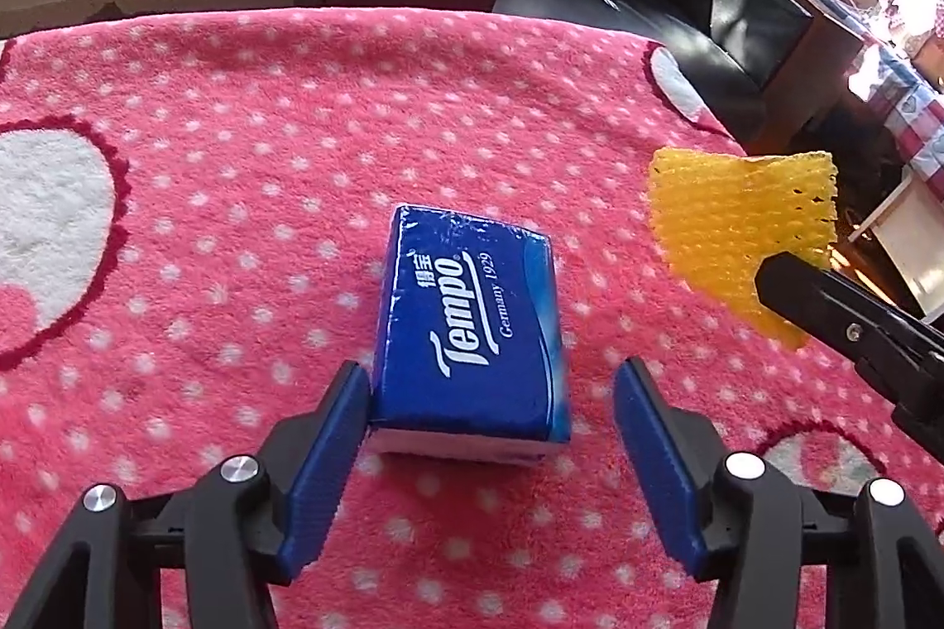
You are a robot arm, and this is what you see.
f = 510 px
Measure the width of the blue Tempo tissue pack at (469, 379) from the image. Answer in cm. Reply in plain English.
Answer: Roughly 5.2 cm.
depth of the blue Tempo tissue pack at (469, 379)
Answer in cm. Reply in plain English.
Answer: Roughly 12.8 cm from the viewpoint.
